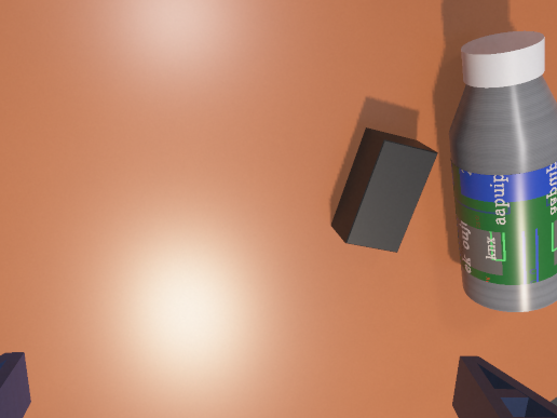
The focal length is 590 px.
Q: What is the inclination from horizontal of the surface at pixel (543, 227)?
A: 2 deg
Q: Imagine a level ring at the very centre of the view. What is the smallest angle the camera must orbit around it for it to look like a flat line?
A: 62 deg
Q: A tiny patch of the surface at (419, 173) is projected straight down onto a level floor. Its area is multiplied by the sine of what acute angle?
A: 90 deg
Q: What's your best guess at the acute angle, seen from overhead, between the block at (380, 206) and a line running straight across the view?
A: 72 deg
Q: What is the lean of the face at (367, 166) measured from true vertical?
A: 1 deg
